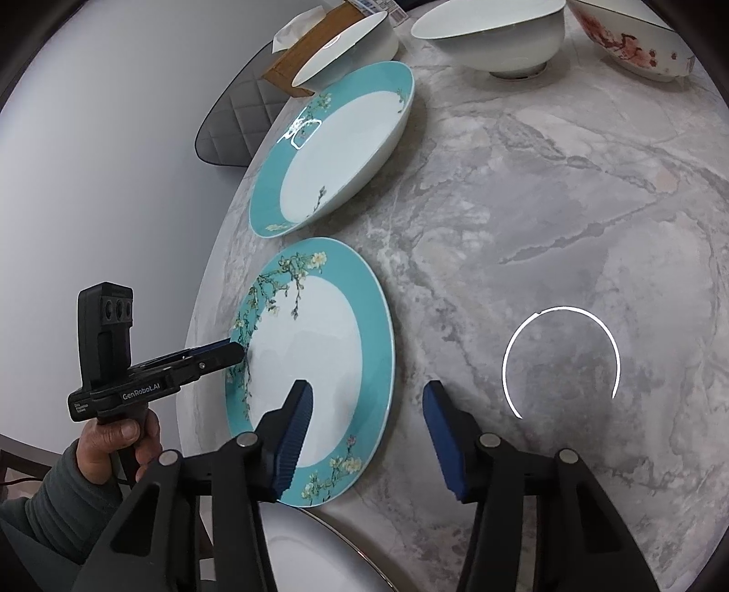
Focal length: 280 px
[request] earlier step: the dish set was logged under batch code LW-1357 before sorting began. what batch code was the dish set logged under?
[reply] LW-1357
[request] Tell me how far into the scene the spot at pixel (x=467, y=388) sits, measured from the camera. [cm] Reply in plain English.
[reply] Close to 11.4 centimeters.
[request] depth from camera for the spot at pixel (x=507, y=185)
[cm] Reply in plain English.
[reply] 11.9 centimeters or so.
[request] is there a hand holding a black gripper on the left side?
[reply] yes, there is
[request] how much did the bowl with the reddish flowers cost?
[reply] can't tell its price from a photo.
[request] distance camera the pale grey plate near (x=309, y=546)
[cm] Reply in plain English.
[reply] Depth: 13.1 centimeters.
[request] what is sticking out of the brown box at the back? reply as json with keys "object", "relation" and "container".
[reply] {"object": "white tissue", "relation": "in", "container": "brown box"}
